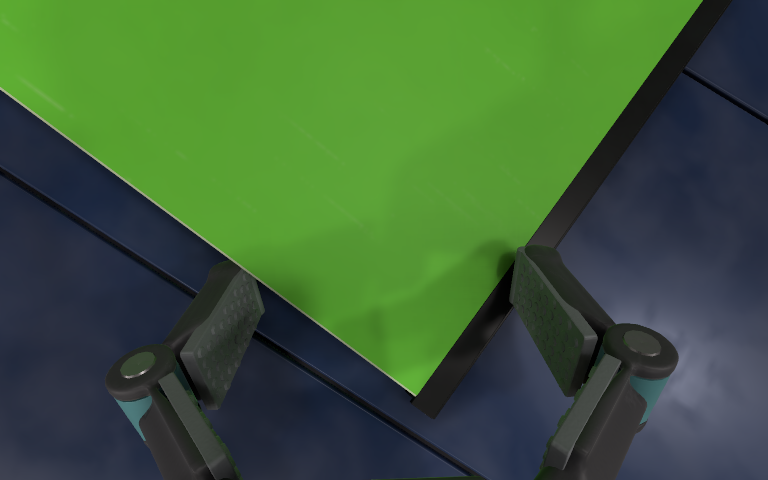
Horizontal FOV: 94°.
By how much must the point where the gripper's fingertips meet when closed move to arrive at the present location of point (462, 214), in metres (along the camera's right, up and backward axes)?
(0.029, 0.024, 0.000)

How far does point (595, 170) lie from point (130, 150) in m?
0.171

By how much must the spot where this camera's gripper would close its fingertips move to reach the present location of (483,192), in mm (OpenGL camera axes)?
(37, 32, -2)

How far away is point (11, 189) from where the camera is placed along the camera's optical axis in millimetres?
148

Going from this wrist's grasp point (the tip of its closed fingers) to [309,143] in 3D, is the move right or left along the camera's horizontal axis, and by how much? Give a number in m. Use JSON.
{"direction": "left", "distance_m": 0.027}

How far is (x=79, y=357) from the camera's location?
0.143 m

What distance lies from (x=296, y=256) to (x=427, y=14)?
0.102 meters

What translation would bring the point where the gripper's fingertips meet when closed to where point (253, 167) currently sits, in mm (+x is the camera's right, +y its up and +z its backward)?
(-46, 39, 12)

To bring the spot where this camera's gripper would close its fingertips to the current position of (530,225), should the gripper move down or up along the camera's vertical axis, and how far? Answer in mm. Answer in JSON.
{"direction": "up", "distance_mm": 20}

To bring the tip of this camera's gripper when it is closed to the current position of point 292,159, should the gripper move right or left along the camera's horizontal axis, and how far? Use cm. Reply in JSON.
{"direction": "left", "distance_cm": 3.3}

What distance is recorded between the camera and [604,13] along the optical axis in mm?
146

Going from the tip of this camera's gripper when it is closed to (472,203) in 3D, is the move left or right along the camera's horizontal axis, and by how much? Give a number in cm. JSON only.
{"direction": "right", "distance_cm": 3.3}

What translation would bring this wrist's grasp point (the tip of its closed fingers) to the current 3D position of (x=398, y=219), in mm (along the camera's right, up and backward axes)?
(5, 22, 4)

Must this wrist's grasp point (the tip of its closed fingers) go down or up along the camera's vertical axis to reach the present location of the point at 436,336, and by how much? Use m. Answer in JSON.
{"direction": "down", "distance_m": 0.022}

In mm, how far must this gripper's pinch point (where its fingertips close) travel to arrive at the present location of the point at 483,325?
42

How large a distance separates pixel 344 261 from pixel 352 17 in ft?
0.288

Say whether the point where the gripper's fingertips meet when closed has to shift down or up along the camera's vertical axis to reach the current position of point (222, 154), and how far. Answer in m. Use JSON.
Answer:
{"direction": "up", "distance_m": 0.043}

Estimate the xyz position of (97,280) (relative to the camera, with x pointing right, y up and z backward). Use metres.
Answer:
(-0.116, -0.016, -0.146)

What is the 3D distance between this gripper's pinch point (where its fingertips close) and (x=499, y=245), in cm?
4.6

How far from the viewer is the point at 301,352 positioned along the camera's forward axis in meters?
0.147
